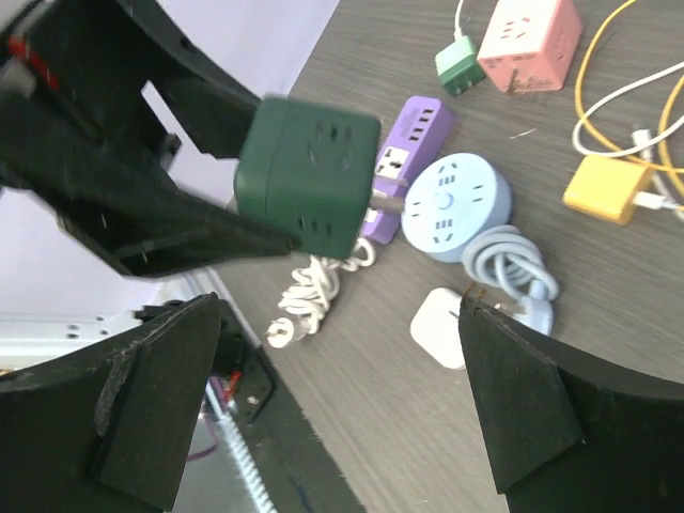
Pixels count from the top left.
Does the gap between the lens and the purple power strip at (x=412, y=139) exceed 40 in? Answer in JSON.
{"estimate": false}

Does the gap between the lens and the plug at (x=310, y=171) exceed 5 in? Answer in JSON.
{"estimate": true}

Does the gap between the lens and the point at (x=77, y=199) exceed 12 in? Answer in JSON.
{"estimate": false}

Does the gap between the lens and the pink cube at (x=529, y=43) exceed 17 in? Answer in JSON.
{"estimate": false}

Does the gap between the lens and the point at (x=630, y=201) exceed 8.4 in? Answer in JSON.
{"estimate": true}

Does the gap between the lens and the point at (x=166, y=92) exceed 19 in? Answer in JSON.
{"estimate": false}

